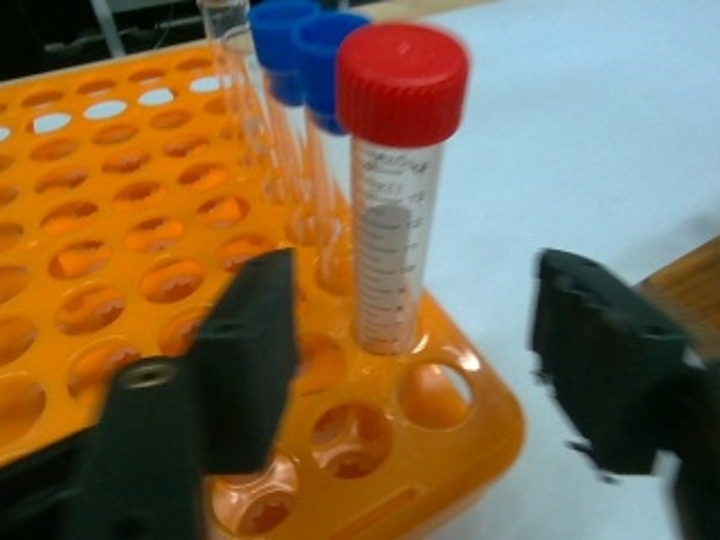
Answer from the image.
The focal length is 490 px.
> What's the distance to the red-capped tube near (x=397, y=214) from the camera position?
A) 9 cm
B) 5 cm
A) 9 cm
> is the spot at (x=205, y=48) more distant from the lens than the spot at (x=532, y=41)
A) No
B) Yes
A) No
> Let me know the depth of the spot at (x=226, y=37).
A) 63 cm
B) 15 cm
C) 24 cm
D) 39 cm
B) 15 cm
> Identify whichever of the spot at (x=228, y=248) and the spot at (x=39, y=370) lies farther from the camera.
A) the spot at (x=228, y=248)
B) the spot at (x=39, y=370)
A) the spot at (x=228, y=248)
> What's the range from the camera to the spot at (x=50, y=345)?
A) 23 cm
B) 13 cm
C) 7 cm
B) 13 cm
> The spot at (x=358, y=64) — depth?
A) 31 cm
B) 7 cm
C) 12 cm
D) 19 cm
B) 7 cm
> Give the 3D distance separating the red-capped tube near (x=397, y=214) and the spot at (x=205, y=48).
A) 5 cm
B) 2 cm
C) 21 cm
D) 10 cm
C) 21 cm
